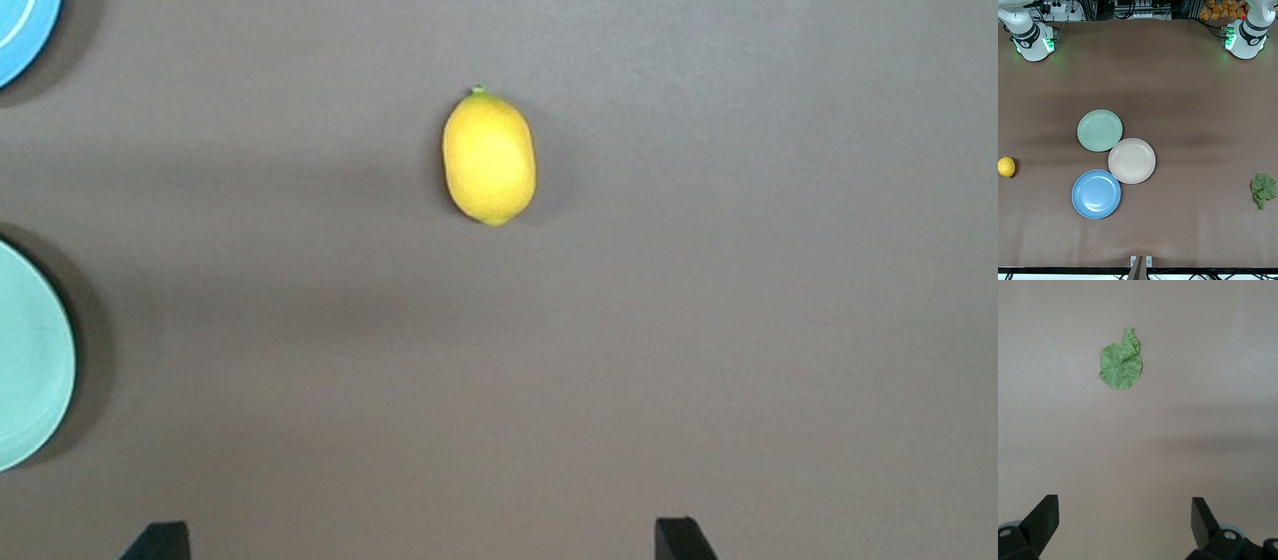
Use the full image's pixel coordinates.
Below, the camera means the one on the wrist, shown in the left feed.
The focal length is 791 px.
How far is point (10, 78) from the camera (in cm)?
52.4
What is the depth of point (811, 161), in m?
0.556
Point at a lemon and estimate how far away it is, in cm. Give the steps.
Pixel: (487, 160)
Opposite edges: (488, 92), (488, 225)
Apparent span = 225 − 92 = 133 px
Actual span ≈ 8.7 cm
Distance from the camera = focal length × actual span / apparent span = 791 × 8.7 / 133 = 51.7 cm
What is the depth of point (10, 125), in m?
0.556
